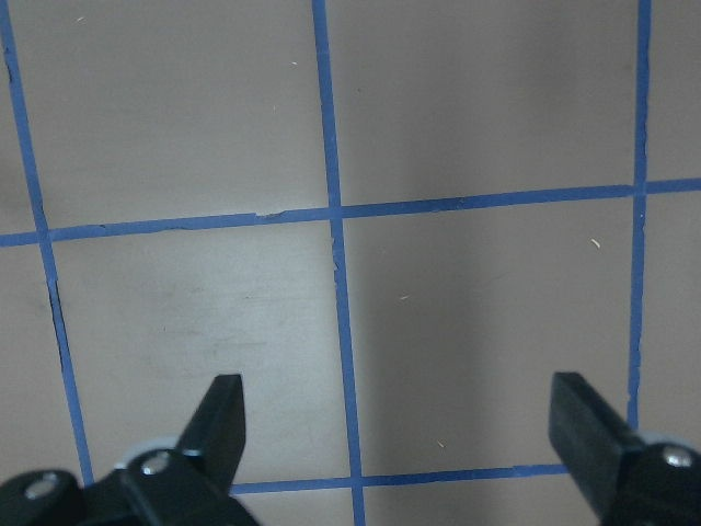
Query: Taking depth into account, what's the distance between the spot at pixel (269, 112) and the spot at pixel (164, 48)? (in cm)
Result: 9.1 centimeters
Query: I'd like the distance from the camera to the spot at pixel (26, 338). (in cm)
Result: 43.2 centimeters
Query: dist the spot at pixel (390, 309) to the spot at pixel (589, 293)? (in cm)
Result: 16.3 centimeters
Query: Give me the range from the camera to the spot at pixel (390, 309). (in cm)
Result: 42.2 centimeters
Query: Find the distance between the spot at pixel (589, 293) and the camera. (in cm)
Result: 41.6 centimeters
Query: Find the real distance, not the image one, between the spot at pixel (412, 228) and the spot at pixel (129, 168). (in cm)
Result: 22.9 centimeters
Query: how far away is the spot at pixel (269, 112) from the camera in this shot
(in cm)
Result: 39.4 centimeters
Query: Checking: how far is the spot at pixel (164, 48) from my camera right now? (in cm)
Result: 38.7 centimeters
